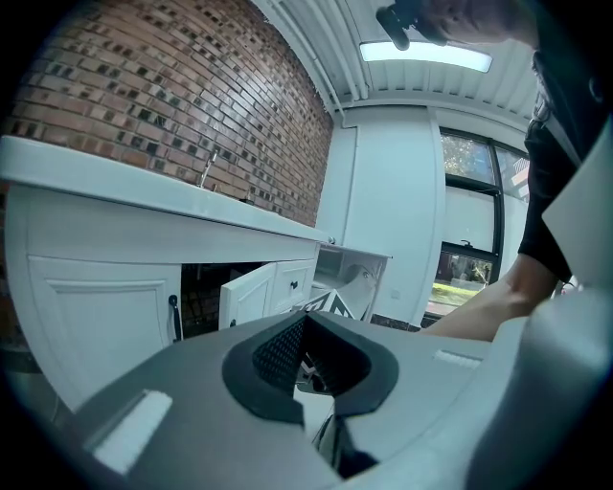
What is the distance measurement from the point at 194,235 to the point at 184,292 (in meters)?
0.610

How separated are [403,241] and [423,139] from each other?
1282 mm

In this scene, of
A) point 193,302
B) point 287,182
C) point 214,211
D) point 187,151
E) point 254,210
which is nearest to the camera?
point 214,211

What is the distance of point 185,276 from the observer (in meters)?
0.591

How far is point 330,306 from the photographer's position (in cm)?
16.6

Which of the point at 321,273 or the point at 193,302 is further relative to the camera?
the point at 321,273

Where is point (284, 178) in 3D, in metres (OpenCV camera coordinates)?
(-0.182, -0.520, 1.146)

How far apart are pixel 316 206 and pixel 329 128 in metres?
1.154

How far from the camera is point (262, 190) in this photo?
3.174 feet

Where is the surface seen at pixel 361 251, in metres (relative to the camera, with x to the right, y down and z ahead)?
(0.376, 0.074, 0.951)

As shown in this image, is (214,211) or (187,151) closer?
(214,211)

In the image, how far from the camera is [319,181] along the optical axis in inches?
67.01

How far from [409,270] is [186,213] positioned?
1638 mm

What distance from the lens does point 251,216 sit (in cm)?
31.3

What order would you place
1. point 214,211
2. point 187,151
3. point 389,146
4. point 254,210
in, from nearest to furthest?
point 214,211, point 254,210, point 187,151, point 389,146

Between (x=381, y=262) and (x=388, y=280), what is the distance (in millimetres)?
518

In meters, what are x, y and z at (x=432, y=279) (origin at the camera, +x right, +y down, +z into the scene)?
(1.219, 0.385, 1.114)

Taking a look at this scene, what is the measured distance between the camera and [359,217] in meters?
1.526

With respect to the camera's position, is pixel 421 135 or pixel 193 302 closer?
pixel 193 302

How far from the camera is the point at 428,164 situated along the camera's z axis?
1193mm

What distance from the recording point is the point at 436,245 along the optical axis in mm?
1128

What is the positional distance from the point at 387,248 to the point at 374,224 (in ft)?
0.944

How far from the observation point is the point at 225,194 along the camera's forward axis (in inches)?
28.75
